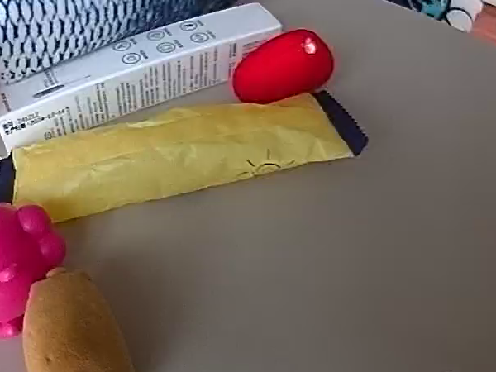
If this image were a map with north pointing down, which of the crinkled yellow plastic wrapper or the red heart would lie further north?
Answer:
the crinkled yellow plastic wrapper
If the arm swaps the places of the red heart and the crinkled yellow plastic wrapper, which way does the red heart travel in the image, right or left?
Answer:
left
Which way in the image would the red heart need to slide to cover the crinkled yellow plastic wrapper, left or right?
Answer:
left
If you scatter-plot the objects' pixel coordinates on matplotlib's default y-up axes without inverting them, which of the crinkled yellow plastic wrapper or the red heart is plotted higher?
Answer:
the crinkled yellow plastic wrapper
